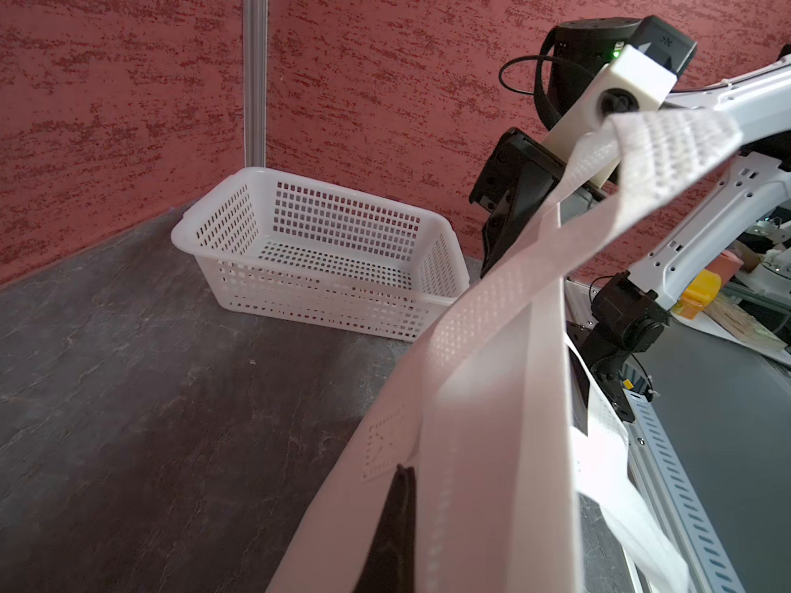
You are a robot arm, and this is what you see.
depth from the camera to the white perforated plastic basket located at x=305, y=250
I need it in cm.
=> 58.3 cm.
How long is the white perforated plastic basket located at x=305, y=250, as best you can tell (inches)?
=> 13.7 in.
